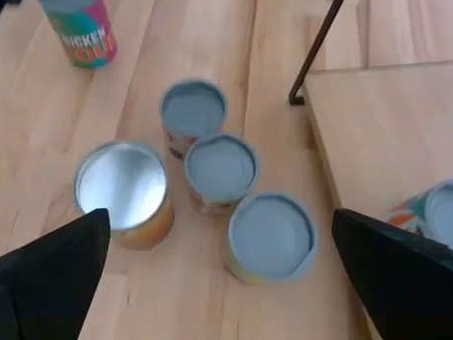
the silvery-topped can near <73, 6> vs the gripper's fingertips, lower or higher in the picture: higher
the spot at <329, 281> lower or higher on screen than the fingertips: lower
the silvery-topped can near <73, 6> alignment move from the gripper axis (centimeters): 13.4 left, 9.4 up
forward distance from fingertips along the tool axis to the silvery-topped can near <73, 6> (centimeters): 25.6
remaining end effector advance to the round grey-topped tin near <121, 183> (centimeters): 11.3
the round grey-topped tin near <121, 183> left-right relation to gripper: left
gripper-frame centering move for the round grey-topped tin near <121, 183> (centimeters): 6.4 left, 3.6 down
